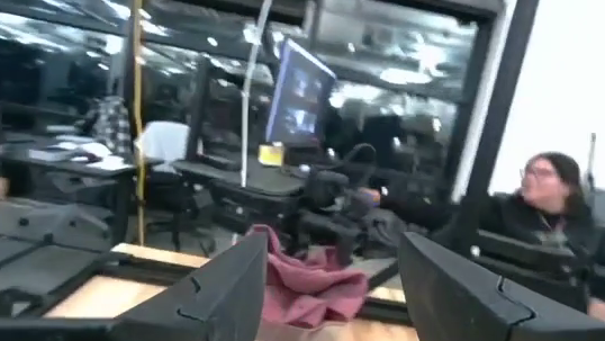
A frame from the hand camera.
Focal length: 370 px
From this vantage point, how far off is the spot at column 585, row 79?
2818 millimeters
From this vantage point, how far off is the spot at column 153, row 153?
2969 millimeters
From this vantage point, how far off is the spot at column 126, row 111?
2990 millimeters
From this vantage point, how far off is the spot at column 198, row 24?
3628 millimeters
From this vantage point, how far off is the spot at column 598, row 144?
2798 millimeters
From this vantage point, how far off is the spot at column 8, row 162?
1971 millimeters
